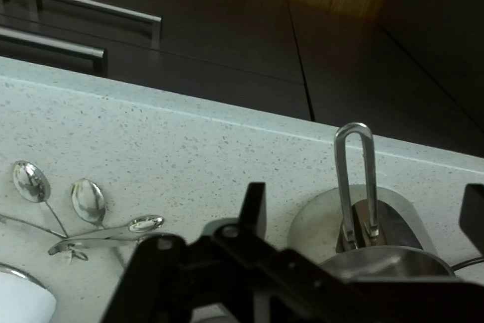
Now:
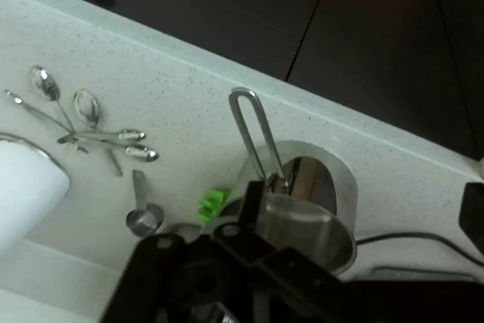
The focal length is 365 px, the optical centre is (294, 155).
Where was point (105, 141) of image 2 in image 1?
[110, 238]
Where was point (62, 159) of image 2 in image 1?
[47, 275]
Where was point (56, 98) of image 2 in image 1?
[45, 198]
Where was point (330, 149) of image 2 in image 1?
[385, 185]
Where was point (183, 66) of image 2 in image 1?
[217, 125]
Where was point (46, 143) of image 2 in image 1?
[24, 260]
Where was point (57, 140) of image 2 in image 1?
[48, 251]
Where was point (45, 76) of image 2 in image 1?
[31, 172]
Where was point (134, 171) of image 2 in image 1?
hidden
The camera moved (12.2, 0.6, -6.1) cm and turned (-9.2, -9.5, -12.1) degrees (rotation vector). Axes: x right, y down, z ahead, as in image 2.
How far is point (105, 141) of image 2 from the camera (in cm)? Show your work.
Match in image 1: (110, 238)
Lens distortion: small
Without the rotation = (110, 238) rotated by (9.2, 9.5, 12.1) degrees = (176, 144)
Parallax in x = 176 − 105 = 71 px
Pixels from centre = 176 − 294 = -118 px
Depth = (focal length × move right − pixels from centre × move ahead) ÷ parallax = (365 × 12.2 − (-118) × (-6.1)) ÷ 71 = (4453 − 719.8) ÷ 71 = 3733.2 ÷ 71 = 52.6 cm
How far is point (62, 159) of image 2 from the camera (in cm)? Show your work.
Match in image 1: (47, 275)
Lens distortion: small
Without the rotation = (47, 275) rotated by (9.2, 9.5, 12.1) degrees = (121, 164)
Parallax in x = 121 − 62 = 59 px
Pixels from centre = 121 − 294 = -173 px
Depth = (focal length × move right − pixels from centre × move ahead) ÷ parallax = (365 × 12.2 − (-173) × (-6.1)) ÷ 59 = (4453 − 1055.3) ÷ 59 = 3397.7 ÷ 59 = 57.6 cm
